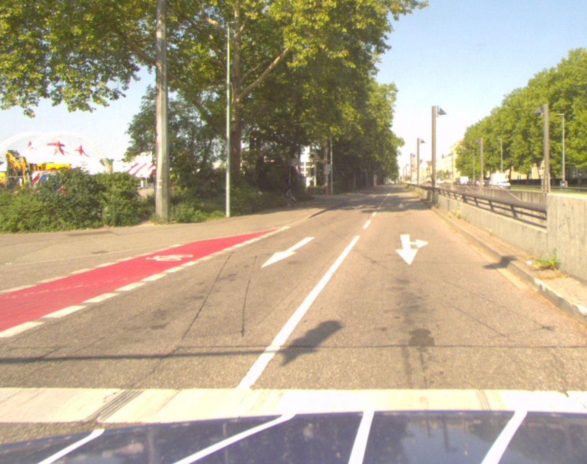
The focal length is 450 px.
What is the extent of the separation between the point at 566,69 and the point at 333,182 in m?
31.7

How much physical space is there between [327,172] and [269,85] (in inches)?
1009

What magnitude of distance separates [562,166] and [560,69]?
13018 mm

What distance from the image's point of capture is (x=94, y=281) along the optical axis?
9.27 metres

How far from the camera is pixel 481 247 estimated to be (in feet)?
31.1

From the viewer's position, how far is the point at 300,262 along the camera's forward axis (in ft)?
32.8

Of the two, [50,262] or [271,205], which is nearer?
[50,262]

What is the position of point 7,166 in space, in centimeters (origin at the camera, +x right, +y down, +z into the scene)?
(-2104, -515, 3787)

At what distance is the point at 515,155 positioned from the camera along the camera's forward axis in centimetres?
7111

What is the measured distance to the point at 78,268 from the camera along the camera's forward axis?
10.9 meters

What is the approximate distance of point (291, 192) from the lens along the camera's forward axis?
28493 mm

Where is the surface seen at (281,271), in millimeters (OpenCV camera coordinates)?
(-163, 748, 9049)

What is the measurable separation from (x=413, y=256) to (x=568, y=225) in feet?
14.5

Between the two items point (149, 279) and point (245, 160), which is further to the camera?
point (245, 160)

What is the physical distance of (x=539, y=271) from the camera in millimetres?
5991

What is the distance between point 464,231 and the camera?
40.8 ft

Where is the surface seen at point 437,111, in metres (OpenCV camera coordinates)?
(10.16, -8.42, 29.71)

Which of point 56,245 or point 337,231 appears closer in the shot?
point 56,245

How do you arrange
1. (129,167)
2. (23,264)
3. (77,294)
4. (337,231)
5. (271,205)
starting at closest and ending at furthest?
(77,294) → (23,264) → (337,231) → (129,167) → (271,205)

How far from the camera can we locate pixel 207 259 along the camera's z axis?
11.1 meters

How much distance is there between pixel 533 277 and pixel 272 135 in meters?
27.7

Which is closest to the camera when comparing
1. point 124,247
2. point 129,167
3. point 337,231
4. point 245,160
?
point 124,247

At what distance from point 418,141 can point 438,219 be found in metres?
38.2
